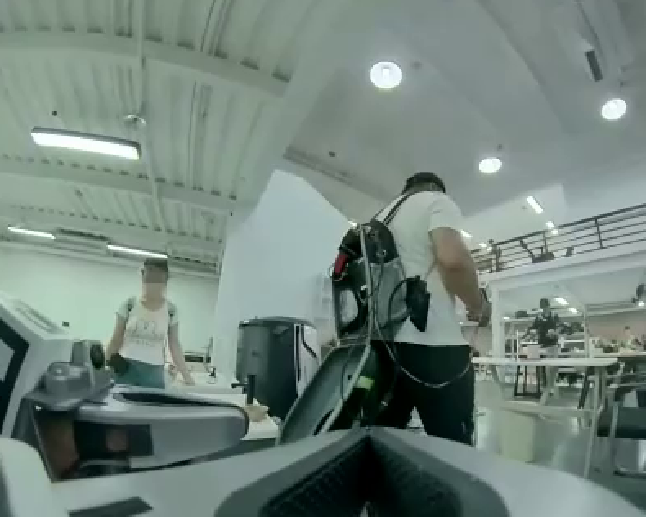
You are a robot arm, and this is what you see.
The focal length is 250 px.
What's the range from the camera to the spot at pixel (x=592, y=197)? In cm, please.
363.0 centimetres
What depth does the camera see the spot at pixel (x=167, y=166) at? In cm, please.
253.0 centimetres
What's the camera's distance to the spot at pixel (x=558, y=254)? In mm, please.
4087 millimetres
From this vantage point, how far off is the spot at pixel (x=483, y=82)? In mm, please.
3373 millimetres
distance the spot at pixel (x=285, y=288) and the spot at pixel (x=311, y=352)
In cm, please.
113.1 centimetres
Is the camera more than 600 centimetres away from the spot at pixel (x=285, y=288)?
no
